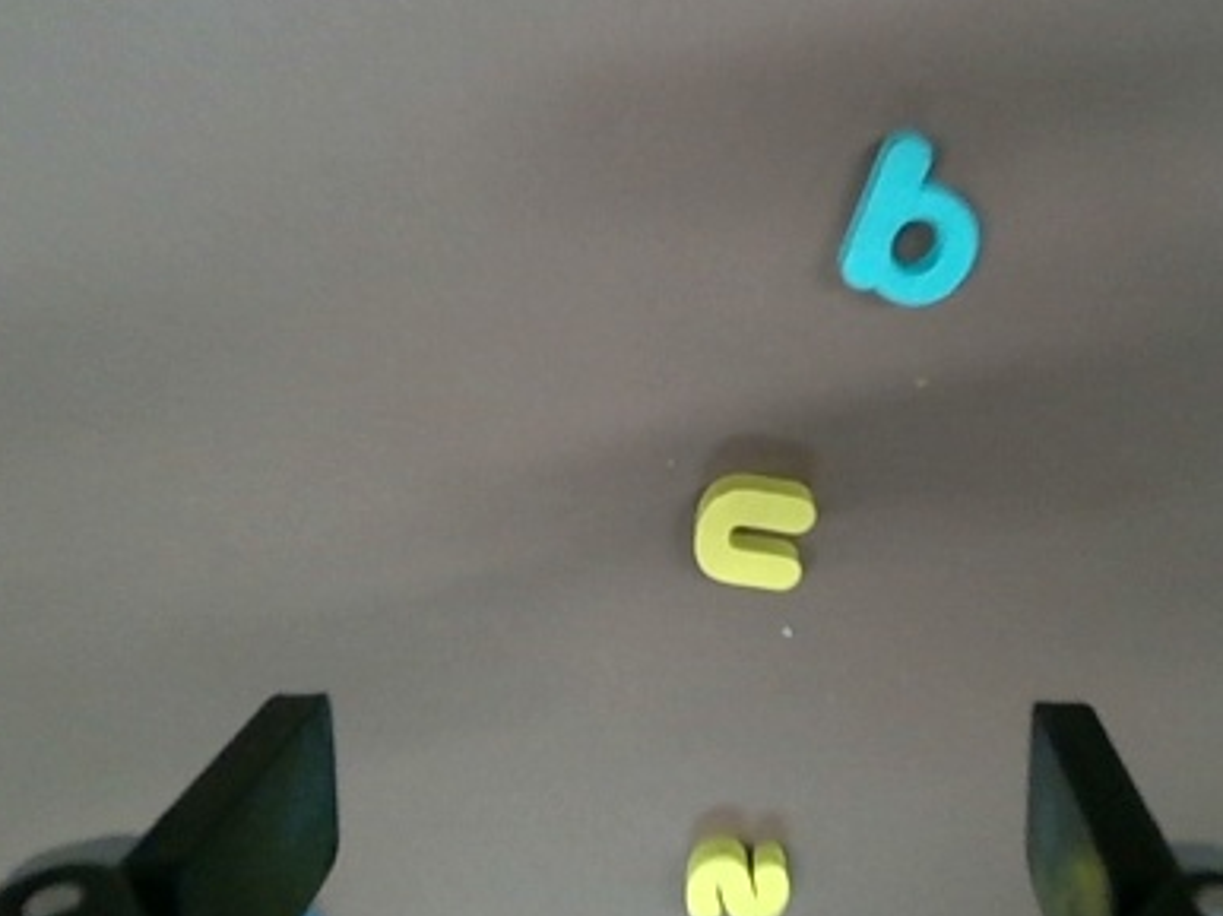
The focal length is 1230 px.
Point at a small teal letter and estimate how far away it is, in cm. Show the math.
Position in the image: (904, 201)
Endpoints: (859, 200), (977, 247)
Span in pixels = √((977 - 859)² + (247 - 200)²) = 127 px
Actual span ≈ 2.6 cm
Depth = focal length · actual span / span in pixels = 1230 · 2.6 / 127 = 25.2 cm
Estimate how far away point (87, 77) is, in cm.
23.3
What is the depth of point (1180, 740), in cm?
29.8
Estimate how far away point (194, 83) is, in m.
0.234
